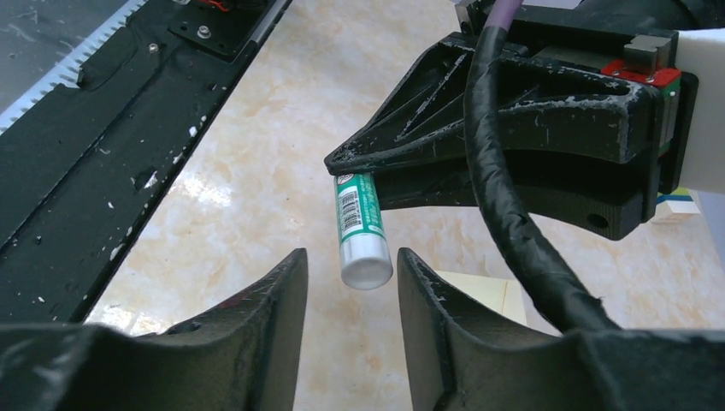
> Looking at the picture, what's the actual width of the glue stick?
about 0.7 inches
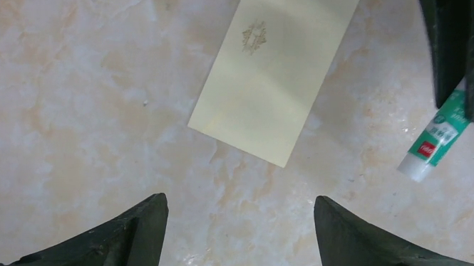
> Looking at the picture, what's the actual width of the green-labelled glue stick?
about 0.7 inches
